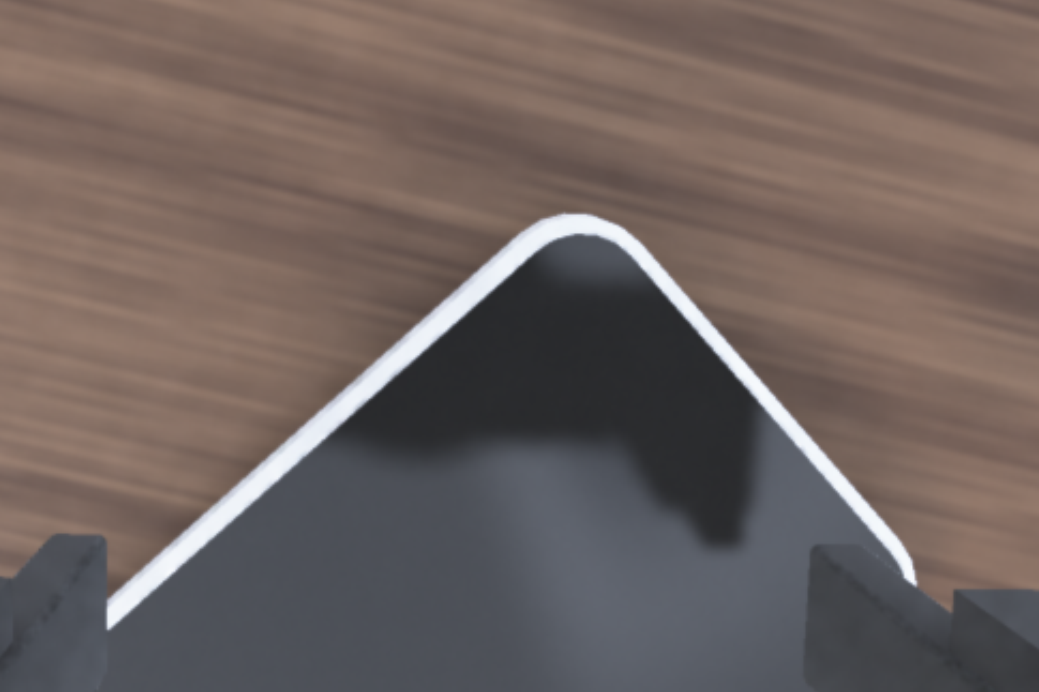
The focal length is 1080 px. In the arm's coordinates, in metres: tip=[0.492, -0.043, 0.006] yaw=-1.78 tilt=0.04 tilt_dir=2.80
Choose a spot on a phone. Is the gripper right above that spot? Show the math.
Phone: pixel (489, 566)
Going straight down, the gripper lands at: (449, 543)
Offset right in the picture ≈ 0.005 m
Offset up in the picture ≈ -0.004 m
Picture right, in the arm's axes = (cos(yaw), sin(yaw)) = (cos(-1.78), sin(-1.78)) = (-0.208, -0.978)
Picture up, in the arm's axes = (-sin(yaw), cos(yaw)) = (0.978, -0.208)
Move = offset right × picture right + offset up × picture up = 0.005 × (-0.208, -0.978) + (-0.004) × (0.978, -0.208) = (-0.005, -0.004) m
New position = tip + move = (0.492, -0.043) + (-0.005, -0.004) = (0.487, -0.047) m
Length of the move = √((-0.005)² + (-0.004)²) = 0.006 m
Lined up (within 0.02 m)? 0.006 < 0.02, so yes
